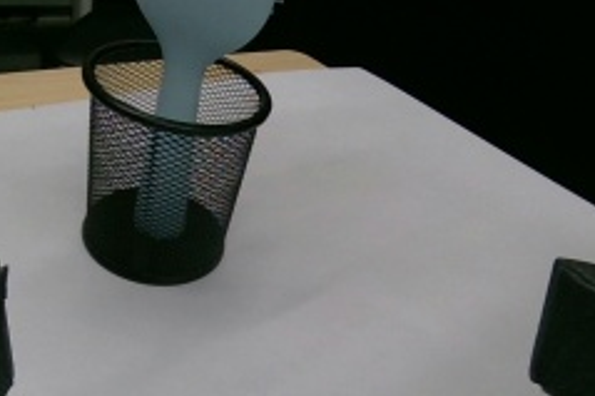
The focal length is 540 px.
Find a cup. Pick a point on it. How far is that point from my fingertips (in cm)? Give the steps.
Where the fingertips would meet: pixel (284, 286), depth: about 11.2 cm
Cup: pixel (168, 165), depth: about 24.3 cm
Ahead = object depth - fingertip depth = 24.3 - 11.2 = 13.1 cm
Right of the fingertips: about -4.1 cm
Down from the fingertips: about -5.2 cm
Total distance = sqrt(ahead^2 + right^2 + down^2) = sqrt(13.1^2 + (-4.1)^2 + (-5.2)^2) = 14.7 cm
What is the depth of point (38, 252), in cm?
29.2
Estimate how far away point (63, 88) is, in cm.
47.2
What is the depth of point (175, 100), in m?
0.262
